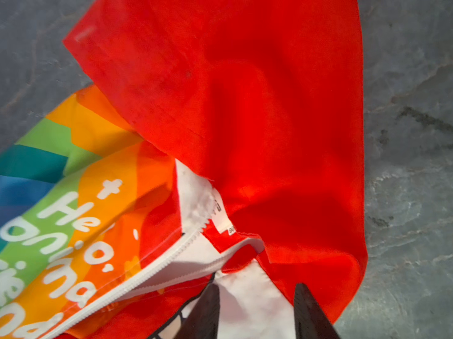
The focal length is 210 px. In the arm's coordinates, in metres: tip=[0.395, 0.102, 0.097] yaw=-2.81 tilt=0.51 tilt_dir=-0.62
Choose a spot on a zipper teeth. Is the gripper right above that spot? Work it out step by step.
Zipper teeth: at (149, 271)
Spot straight below the gripper: (276, 251)
Offset right in the picture ≈ -0.087 m
Offset up in the picture ≈ -0.016 m
Picture right, in the arm's axes = (cos(yaw), sin(yaw)) = (cos(-2.81), sin(-2.81)) = (-0.946, -0.326)
Picture up, in the arm's axes = (-sin(yaw), cos(yaw)) = (0.326, -0.946)
Move = offset right · picture right + offset up · picture up = -0.087 · (-0.946, -0.326) + (-0.016) · (0.326, -0.946) = (0.077, 0.043) m
New position = tip + move = (0.395, 0.102) + (0.077, 0.043) = (0.472, 0.145) m
Length of the move = √(0.077² + 0.043²) = 0.088 m
Lined up (within 0.02 m)? 0.088 ≥ 0.02, so no
